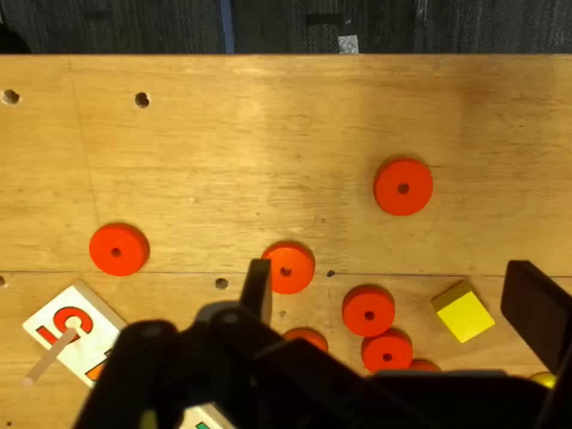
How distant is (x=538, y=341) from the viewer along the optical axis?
0.13 metres

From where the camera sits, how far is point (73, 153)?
283mm

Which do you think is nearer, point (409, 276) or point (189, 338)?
point (189, 338)

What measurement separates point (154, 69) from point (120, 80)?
2.2 centimetres

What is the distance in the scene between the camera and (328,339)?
1.050 ft

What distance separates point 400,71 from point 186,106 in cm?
12.9

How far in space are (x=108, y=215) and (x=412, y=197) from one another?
0.20 meters

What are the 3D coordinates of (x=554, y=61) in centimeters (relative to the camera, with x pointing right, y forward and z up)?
(15.4, 24.4, 8.8)

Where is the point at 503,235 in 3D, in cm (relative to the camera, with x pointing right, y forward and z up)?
(14.4, 28.3, -1.4)

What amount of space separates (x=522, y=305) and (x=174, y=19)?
1102 mm

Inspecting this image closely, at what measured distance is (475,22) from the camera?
3.329ft

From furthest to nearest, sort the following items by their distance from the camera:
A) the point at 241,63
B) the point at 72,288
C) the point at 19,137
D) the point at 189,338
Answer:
the point at 72,288 → the point at 19,137 → the point at 241,63 → the point at 189,338

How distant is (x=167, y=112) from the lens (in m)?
0.27

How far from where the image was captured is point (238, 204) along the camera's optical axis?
0.29 m

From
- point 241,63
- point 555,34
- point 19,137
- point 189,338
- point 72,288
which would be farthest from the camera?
point 555,34

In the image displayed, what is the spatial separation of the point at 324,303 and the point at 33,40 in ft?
3.71

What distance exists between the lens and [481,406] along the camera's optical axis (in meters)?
0.09

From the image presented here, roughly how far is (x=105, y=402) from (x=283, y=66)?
21.2cm

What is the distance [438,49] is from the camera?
104.1 centimetres

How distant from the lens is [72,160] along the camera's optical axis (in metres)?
0.28

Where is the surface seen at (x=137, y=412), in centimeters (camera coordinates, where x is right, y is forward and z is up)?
(-2.8, 8.4, -3.7)

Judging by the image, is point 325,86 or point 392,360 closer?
point 325,86

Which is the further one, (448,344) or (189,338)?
(448,344)
